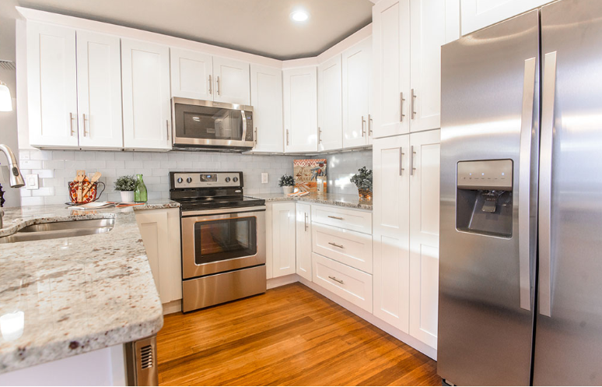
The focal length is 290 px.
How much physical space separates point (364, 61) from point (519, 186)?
1.70m

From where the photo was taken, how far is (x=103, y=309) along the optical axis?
495 millimetres

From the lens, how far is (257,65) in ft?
9.80

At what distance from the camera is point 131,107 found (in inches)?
96.6

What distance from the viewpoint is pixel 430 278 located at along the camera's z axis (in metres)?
1.68

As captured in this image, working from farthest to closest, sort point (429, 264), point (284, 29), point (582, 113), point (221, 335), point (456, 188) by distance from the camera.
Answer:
point (284, 29) > point (221, 335) > point (429, 264) > point (456, 188) > point (582, 113)

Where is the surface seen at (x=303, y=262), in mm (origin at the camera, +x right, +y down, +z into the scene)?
(27, 682, 2922)

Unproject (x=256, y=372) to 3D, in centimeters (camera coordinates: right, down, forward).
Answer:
(-26, 104, 170)

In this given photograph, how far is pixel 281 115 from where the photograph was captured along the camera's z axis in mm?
3127

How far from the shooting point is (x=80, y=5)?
2.16 meters

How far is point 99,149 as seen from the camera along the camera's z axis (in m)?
2.51

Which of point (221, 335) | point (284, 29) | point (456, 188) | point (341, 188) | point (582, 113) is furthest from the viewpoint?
point (341, 188)

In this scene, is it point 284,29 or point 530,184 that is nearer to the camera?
point 530,184

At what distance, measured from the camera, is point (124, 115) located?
2432 millimetres

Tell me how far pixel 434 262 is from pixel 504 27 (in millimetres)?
1162

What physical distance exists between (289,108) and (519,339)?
264 centimetres

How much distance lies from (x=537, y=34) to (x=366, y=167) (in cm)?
181

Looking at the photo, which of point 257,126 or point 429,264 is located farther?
point 257,126

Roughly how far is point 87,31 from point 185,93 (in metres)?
0.80

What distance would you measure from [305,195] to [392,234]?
1286mm

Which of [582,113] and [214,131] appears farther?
[214,131]

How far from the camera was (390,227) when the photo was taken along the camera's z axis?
193 centimetres

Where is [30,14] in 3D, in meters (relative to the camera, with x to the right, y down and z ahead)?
(-1.94, -1.29, 2.11)
